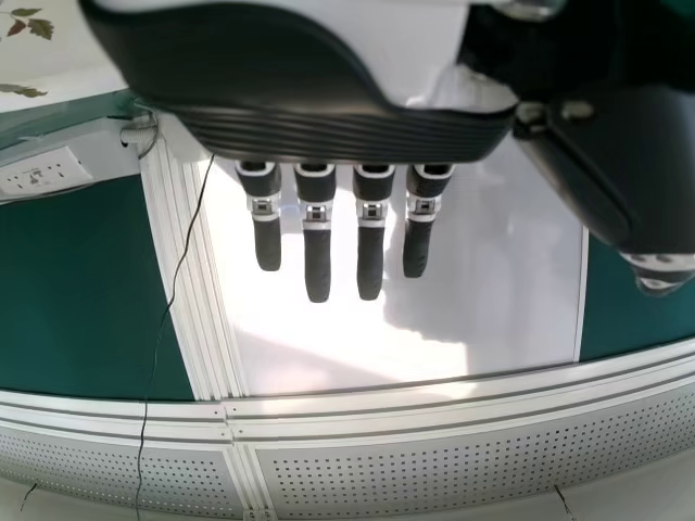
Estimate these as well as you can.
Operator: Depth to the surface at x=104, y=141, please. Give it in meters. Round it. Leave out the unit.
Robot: 0.51
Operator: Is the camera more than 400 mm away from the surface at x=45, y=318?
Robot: yes
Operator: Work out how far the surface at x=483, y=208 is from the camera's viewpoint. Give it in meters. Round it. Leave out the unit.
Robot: 0.57
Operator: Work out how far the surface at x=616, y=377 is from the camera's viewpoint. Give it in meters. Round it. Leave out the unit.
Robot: 0.63
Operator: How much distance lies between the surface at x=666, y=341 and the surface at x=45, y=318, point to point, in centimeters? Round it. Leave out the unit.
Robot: 112
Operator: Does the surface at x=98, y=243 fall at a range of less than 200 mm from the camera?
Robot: no
